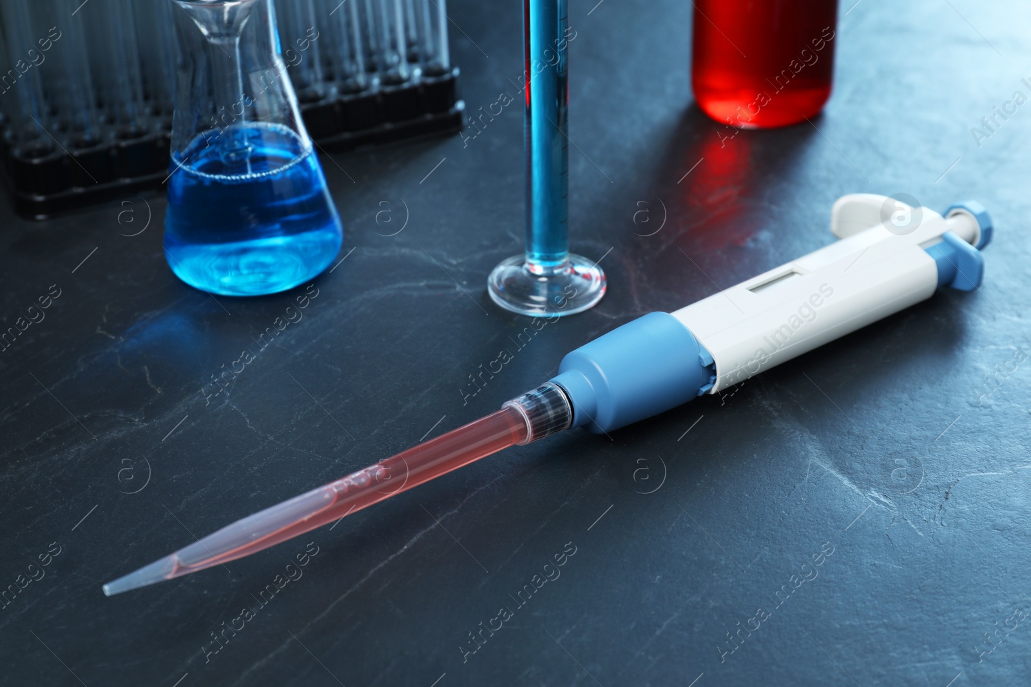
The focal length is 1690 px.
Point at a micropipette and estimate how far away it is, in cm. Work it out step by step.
Position in the image: (661, 360)
Edge pixels: (104, 589), (989, 218)
Apparent size = √((989 - 104)² + (589 - 218)²) = 960 px
Physical size ≈ 29.3 cm
Distance = focal length · physical size / apparent size = 1690 · 29.3 / 960 = 51.6 cm
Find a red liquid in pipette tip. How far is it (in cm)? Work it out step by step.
Position in the image: (336, 499)
Edge pixels: (107, 594), (525, 422)
Apparent size = √((525 - 107)² + (594 - 422)²) = 452 px
Physical size ≈ 12.7 cm
Distance = focal length · physical size / apparent size = 1690 · 12.7 / 452 = 47.5 cm
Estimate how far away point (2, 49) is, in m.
0.594
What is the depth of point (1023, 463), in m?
0.505
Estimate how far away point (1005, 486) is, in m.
0.498
